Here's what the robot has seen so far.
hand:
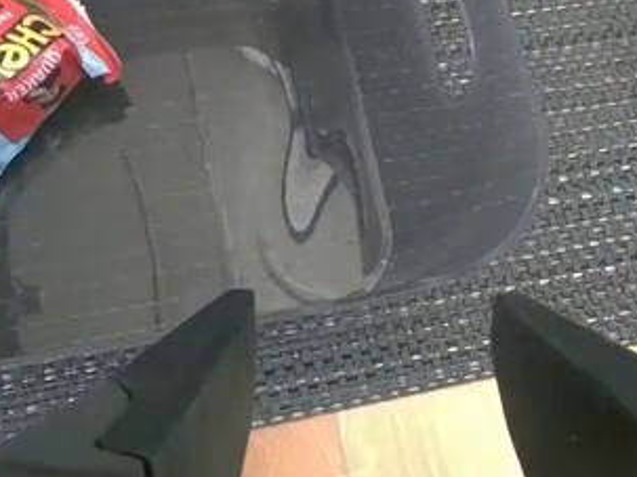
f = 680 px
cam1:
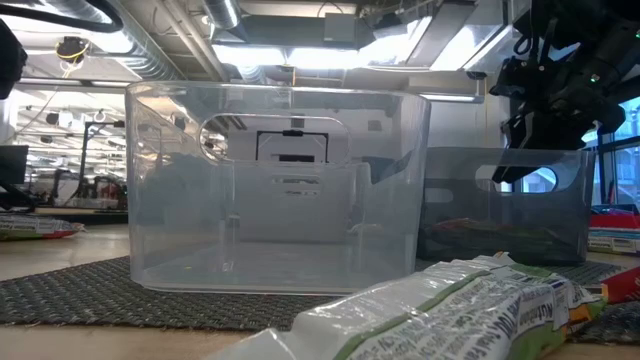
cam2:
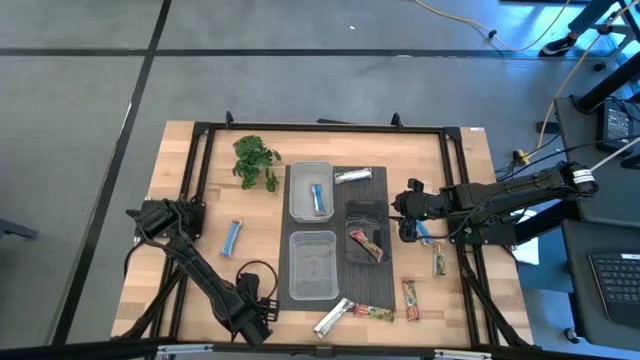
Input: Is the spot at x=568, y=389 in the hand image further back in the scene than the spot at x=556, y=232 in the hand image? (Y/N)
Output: N
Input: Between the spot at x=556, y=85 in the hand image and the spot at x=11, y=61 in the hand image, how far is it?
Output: Approx. 157 mm
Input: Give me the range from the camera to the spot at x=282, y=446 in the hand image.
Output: Approx. 176 mm
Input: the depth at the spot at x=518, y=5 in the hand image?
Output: Approx. 218 mm
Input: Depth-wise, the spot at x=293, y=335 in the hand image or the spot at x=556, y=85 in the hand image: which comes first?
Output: The spot at x=293, y=335 in the hand image
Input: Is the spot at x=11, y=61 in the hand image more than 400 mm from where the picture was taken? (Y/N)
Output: N
